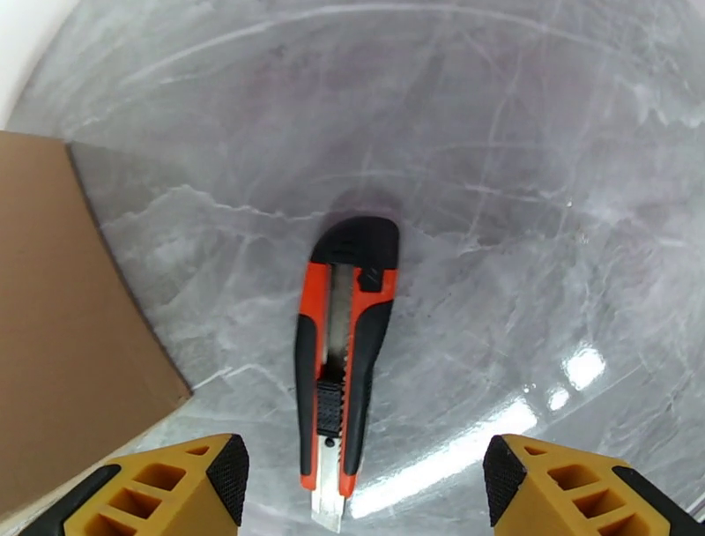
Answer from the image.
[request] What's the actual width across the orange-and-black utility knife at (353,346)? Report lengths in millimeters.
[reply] 36 millimeters.
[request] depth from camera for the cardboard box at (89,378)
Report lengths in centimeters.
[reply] 13.6 centimeters.
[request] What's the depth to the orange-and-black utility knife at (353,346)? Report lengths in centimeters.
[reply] 15.6 centimeters.
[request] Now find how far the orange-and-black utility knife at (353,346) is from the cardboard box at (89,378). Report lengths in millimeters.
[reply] 133 millimeters.
